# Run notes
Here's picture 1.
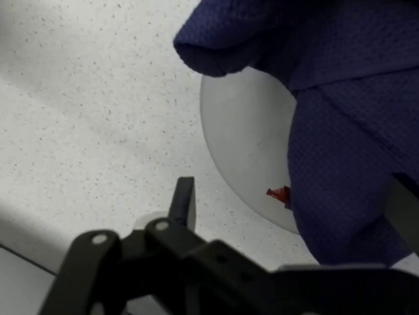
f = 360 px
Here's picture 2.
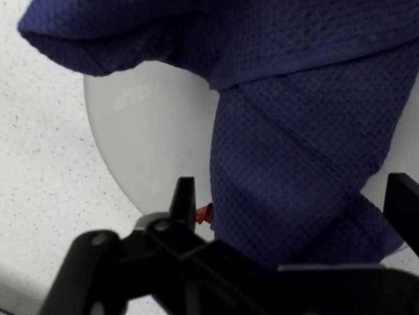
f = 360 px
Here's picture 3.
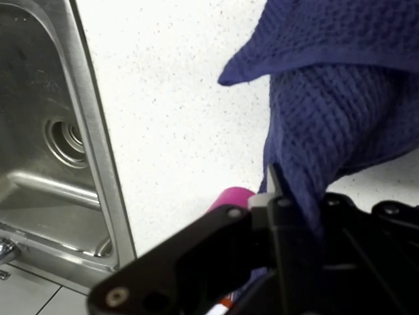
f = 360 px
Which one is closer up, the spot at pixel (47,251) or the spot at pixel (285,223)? spot at pixel (285,223)
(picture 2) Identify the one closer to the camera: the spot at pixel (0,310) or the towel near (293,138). towel near (293,138)
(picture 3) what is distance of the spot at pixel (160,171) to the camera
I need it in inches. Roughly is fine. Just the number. 17
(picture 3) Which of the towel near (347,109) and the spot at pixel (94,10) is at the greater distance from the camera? spot at pixel (94,10)
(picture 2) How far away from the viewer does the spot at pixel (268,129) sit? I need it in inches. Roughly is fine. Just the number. 7
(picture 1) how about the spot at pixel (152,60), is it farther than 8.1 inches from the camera Yep
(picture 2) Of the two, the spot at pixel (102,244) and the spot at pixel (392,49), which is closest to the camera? spot at pixel (102,244)
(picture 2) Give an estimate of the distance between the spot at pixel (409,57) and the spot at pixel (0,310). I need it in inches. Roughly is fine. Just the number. 20
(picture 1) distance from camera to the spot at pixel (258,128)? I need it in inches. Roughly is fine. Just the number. 9
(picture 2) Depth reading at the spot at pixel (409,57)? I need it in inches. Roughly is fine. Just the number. 6
